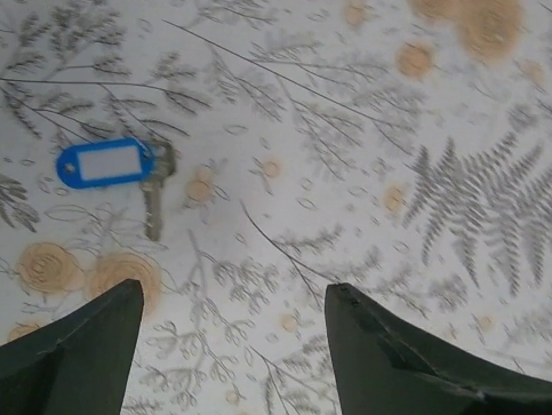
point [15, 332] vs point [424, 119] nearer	point [15, 332]
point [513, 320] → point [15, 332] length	30.6 cm
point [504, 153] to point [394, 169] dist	7.8 cm
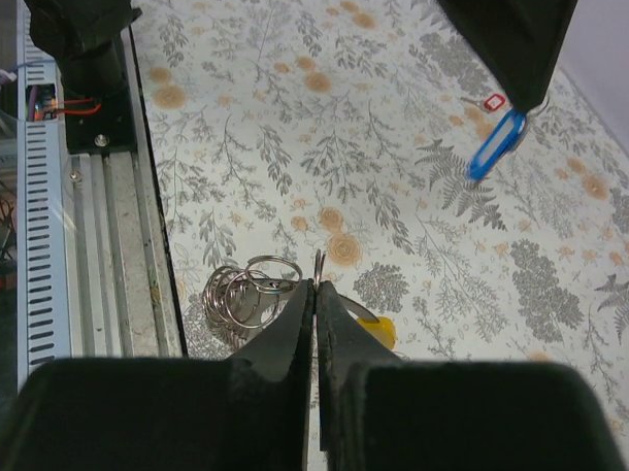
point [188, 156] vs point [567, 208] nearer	point [188, 156]
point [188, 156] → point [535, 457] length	48.3 cm
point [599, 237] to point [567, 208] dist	5.6 cm
